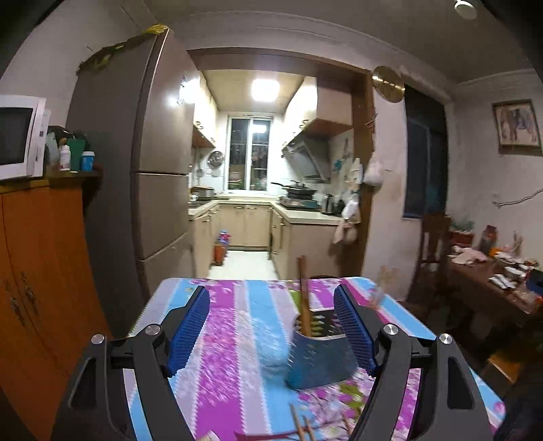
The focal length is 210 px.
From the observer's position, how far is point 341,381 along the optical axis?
31.0cm

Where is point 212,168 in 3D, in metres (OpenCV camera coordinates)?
(-0.984, -1.067, 3.355)

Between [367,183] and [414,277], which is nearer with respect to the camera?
[367,183]

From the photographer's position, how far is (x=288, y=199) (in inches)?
94.89

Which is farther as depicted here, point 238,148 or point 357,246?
point 238,148

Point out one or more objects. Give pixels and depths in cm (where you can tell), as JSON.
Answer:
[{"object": "wooden chair", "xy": [431, 258], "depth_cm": 161.1}, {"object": "microwave", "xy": [20, 136]}, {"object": "orange cabinet", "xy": [37, 271]}, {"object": "striped floral tablecloth", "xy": [234, 339], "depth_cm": 42.9}, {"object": "perforated metal utensil holder", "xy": [317, 356], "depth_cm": 27.1}, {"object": "cluttered side table", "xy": [495, 282]}]

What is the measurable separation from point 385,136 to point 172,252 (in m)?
1.726

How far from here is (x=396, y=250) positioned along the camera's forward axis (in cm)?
162.3

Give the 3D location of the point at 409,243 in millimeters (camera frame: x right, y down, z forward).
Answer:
(1282, 110, 1632)

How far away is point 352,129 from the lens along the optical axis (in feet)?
5.542

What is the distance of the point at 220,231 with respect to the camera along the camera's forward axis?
3.072 m

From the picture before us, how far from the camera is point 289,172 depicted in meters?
3.525

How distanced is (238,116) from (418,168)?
2985mm

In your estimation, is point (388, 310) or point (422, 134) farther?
point (422, 134)

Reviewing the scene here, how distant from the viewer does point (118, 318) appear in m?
0.763

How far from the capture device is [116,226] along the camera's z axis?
2.302ft

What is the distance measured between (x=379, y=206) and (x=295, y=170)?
215.4 centimetres

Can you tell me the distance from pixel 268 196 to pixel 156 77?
305.0 centimetres
